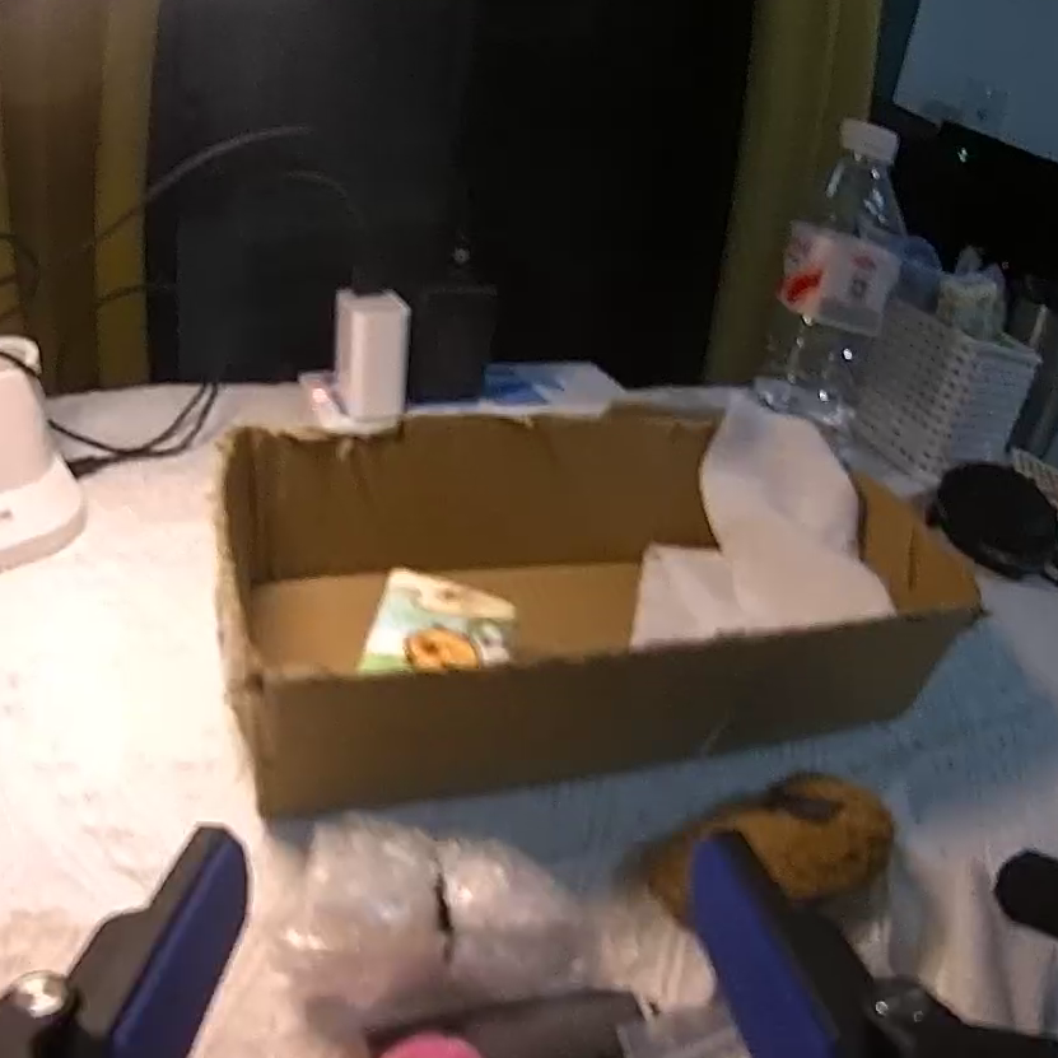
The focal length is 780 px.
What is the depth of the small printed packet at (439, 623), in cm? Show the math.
Physical span: about 4.8 cm
Opposite edges: (372, 623), (516, 623)
Span in the image = 516 - 372 = 144 px
Depth = focal length * physical span / span in the image = 780 * 4.8 / 144 = 26.0 cm
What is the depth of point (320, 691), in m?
0.179
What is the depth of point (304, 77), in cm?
60.3
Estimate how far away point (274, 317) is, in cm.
77.4
